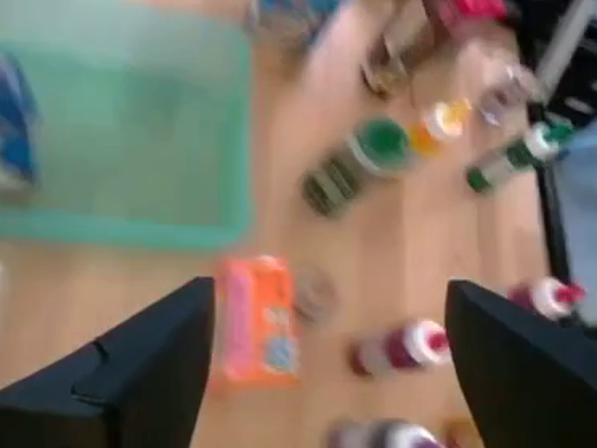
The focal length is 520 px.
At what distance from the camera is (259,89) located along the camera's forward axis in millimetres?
497

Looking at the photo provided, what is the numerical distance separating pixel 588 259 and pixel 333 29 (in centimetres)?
166.8

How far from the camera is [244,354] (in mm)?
278

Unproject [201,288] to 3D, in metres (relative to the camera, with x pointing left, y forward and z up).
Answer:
(0.019, 0.099, -0.012)

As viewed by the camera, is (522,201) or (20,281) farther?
(522,201)

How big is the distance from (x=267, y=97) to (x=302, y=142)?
0.055m

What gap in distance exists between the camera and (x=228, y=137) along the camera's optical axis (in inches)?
18.27

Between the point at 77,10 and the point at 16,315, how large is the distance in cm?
26.7

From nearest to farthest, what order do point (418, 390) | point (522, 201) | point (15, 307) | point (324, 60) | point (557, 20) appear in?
point (15, 307)
point (418, 390)
point (324, 60)
point (522, 201)
point (557, 20)

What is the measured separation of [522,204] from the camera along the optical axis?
594 mm

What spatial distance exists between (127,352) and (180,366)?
0.014 m

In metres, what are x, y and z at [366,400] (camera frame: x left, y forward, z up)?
(-0.056, 0.434, -0.146)

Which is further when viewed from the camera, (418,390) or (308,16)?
(308,16)

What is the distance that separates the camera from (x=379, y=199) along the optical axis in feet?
1.674

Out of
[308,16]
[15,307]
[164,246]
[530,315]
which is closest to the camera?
[530,315]

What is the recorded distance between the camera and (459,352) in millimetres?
100

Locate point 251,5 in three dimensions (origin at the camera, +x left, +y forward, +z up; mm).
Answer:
(47, 503, 215)

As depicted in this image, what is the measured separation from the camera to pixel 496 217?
0.570 m

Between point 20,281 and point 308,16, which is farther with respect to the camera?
point 308,16

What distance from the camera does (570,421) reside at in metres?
0.069

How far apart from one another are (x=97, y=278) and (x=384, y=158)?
23.1 cm

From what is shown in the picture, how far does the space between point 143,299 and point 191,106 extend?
0.178 m

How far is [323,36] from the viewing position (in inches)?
21.83
